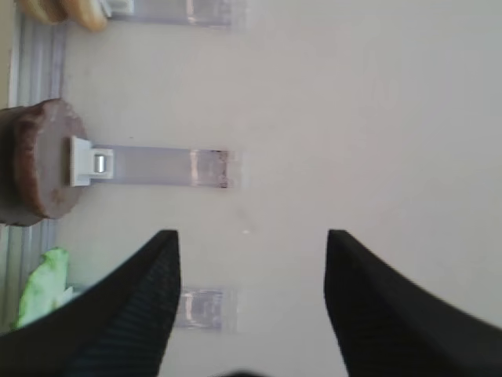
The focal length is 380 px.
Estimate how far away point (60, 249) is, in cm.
30.2
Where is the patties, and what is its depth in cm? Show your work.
Pixel: (43, 161)
Edge pixels: (43, 101), (43, 219)
Size in pixels = 219 - 101 = 118 px
Actual size: about 8.2 cm
Depth = focal length * actual size / size in pixels = 380 * 8.2 / 118 = 26.4 cm
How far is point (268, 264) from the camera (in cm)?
34.7
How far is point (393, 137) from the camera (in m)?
0.357
